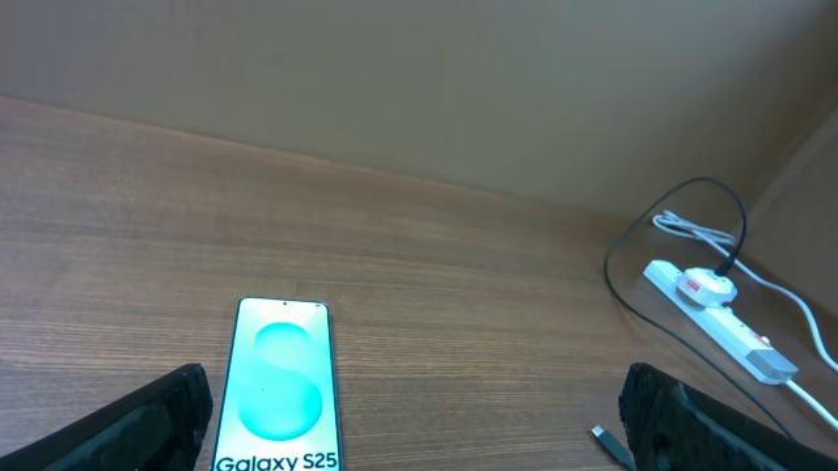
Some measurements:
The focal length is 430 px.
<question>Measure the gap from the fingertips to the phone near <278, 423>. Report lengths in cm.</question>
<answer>19.3 centimetres</answer>
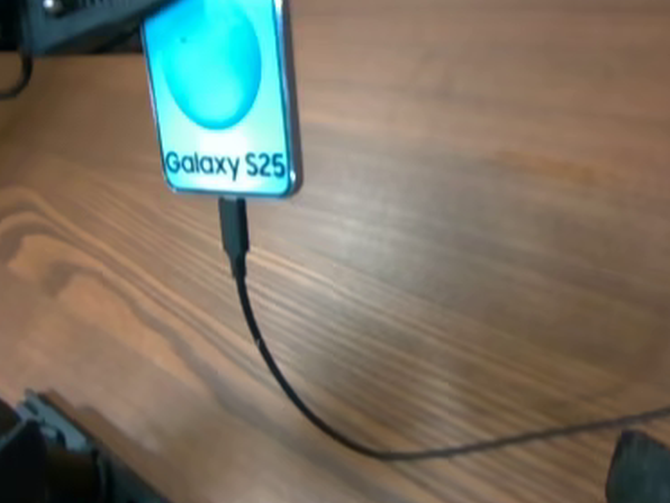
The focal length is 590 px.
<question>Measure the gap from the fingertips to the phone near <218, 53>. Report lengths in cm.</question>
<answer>16.4 centimetres</answer>
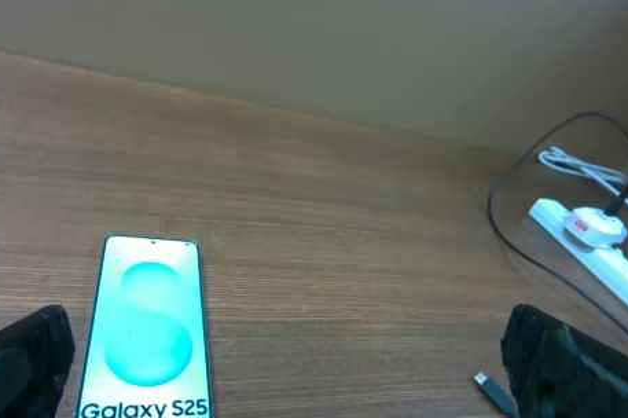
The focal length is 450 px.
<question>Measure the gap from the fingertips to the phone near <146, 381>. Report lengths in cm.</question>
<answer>18.9 centimetres</answer>
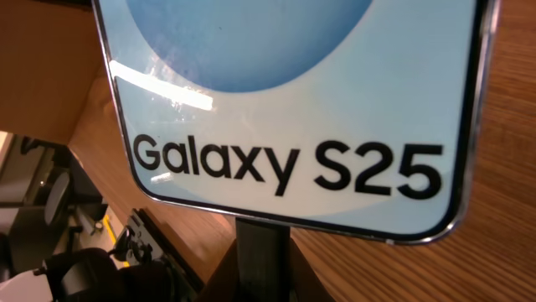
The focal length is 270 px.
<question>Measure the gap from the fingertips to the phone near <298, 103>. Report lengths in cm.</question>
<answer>6.1 centimetres</answer>
